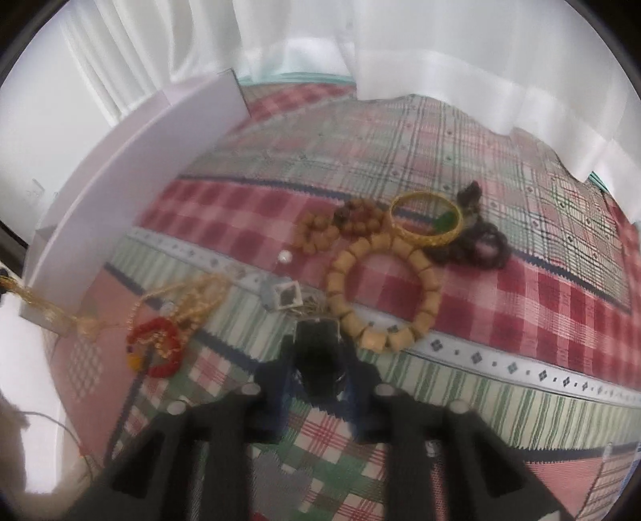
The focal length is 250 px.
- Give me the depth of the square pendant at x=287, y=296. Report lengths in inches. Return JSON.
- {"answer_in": 7.0}
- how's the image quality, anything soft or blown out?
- It's a bit soft overall, with the white fabric at the back quite bright.
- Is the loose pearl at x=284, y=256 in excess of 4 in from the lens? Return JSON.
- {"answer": true}
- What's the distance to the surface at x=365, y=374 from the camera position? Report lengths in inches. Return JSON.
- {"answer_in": 3.6}
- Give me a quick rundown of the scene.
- A dark two-fingered gripper reaches over a patchwork plaid and striped cloth with bracelets, a gold bangle and other jewelry-like items on it. A pale box-like object stands on the left, with a gold chain and a red beaded piece near it. White curtain-like fabric hangs along the back.
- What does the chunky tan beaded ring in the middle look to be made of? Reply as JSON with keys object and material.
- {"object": "tan beaded bracelet", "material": "wood-like beads"}
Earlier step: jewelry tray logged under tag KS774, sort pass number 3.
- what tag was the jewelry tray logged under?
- Tag KS774
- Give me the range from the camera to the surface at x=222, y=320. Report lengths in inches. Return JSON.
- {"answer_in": 7.4}
